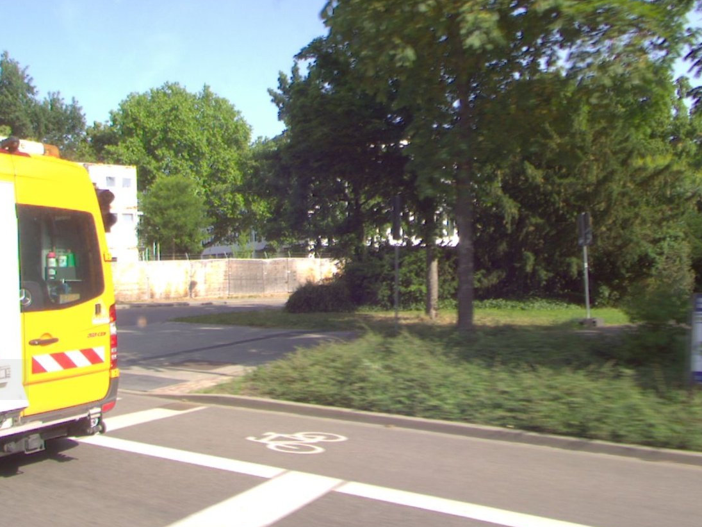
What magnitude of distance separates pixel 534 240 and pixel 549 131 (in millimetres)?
17297

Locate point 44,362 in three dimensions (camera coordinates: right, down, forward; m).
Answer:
(-2.37, 0.74, 4.77)

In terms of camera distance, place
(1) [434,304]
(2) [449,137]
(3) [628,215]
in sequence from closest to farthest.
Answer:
(2) [449,137] < (1) [434,304] < (3) [628,215]

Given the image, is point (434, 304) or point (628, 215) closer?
point (434, 304)

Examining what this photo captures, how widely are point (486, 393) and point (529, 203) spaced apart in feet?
59.1

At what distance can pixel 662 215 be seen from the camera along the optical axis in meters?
25.2

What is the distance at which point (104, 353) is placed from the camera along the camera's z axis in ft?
17.3

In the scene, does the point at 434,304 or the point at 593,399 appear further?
the point at 434,304

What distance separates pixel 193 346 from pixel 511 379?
860 centimetres

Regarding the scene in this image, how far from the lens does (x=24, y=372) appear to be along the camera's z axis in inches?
182

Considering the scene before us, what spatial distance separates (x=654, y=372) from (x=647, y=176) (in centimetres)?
1708

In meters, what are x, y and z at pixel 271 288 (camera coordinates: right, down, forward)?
(-5.03, 1.51, 39.36)

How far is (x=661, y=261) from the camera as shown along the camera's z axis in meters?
22.2

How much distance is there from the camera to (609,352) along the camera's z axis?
8994mm

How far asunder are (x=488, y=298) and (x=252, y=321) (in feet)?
30.9

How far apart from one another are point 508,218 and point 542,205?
70.3 inches

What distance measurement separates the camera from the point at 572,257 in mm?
21982

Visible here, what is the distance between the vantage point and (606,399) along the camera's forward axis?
6036 mm

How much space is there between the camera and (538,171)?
2295 centimetres

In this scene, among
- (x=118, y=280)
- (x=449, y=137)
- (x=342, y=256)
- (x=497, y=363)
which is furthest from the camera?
(x=342, y=256)

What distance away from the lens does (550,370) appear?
7.02m

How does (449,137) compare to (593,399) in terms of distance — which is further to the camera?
(449,137)

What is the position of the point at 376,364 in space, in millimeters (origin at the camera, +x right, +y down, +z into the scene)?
(306, 1190, 7688)
